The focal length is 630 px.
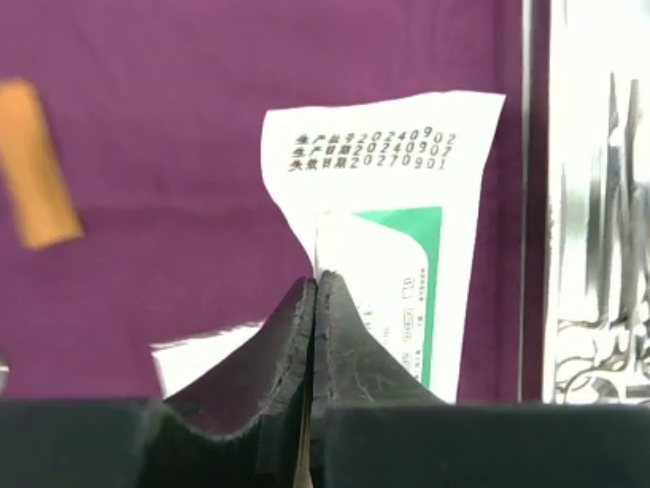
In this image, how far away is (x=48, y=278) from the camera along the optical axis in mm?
239

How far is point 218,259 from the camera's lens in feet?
0.781

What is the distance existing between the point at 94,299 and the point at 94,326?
0.035ft

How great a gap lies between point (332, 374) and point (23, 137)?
18.8 centimetres

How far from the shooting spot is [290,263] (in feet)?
0.782

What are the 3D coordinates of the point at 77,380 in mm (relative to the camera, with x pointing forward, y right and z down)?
(246, -95, 52)

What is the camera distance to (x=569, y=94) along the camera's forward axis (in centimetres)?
22.8

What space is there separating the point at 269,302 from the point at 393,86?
3.67 inches

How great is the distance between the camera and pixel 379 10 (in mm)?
223

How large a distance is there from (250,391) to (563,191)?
185 millimetres

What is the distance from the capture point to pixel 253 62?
8.89 inches

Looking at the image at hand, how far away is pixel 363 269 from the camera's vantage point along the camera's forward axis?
155mm

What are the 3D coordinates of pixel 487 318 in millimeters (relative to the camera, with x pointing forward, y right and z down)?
(242, 63, 29)

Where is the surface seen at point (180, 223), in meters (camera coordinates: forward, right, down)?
(0.236, -0.054, -0.008)

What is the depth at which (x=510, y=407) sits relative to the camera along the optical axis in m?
0.034

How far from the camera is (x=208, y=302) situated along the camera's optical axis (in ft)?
0.791

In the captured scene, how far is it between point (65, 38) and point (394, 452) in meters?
0.230
